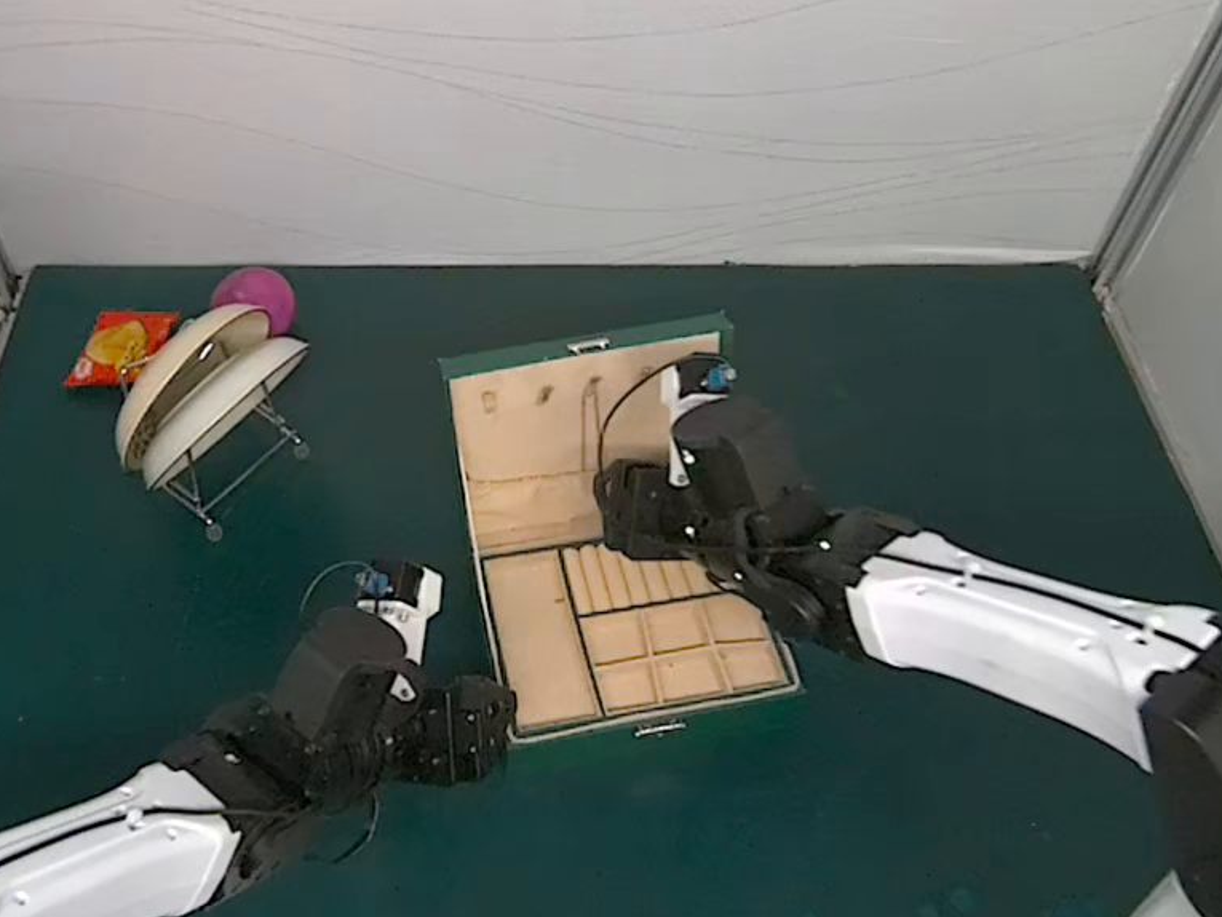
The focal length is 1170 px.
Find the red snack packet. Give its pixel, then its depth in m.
(119, 344), 1.148 m
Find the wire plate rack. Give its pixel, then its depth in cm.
(267, 430), 107.8 cm
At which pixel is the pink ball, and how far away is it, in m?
(262, 288), 1.145 m
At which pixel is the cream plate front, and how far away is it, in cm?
(261, 376), 91.7 cm
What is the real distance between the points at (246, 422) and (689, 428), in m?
0.49
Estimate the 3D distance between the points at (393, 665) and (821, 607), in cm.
24.8
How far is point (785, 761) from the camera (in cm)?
87.9
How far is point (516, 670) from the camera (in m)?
0.90
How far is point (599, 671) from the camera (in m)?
0.88
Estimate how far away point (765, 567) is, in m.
0.70
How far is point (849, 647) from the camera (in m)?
0.66
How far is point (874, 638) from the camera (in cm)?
63.7
